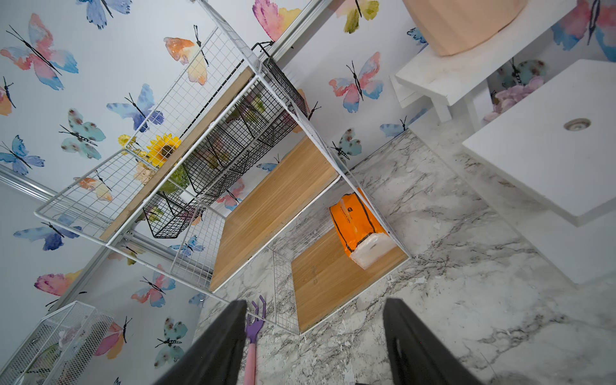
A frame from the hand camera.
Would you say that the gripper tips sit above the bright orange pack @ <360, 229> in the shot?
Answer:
no
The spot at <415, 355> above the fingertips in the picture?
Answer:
no
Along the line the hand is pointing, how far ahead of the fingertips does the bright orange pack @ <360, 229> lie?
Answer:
around 297 millimeters
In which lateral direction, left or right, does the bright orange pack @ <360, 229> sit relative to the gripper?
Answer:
right
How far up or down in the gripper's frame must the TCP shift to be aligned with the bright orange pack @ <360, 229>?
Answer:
172 millimeters down
